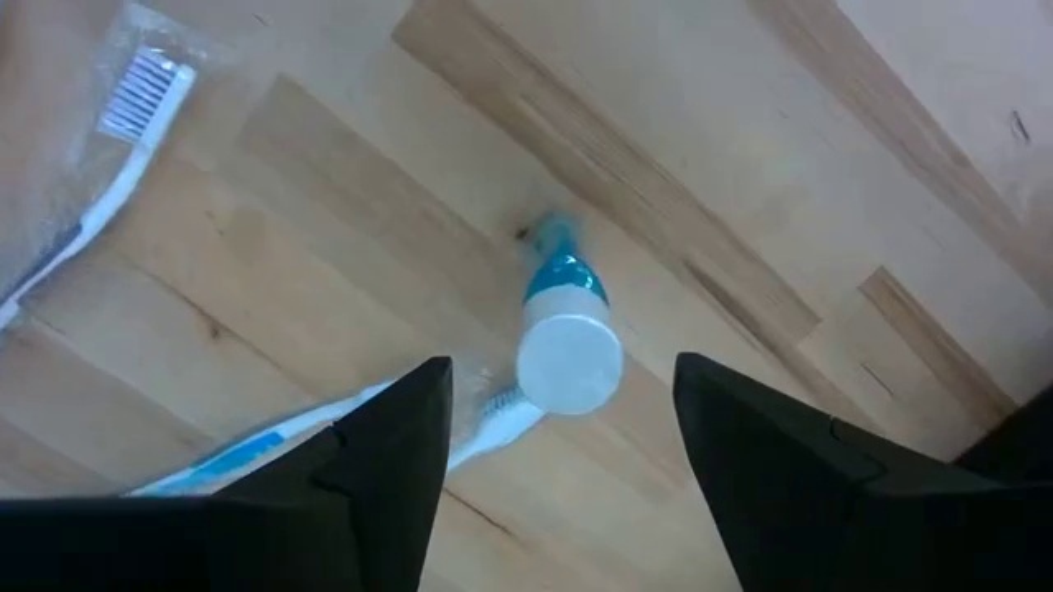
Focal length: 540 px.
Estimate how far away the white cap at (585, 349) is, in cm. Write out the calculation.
True size: about 2.5 cm
Opposite edges: (519, 349), (621, 349)
Apparent size = 621 - 519 = 102 px
Depth = focal length * true size / apparent size = 540 * 2.5 / 102 = 13.2 cm
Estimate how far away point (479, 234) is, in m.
0.208
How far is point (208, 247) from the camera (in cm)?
20.2
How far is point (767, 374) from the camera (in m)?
0.240
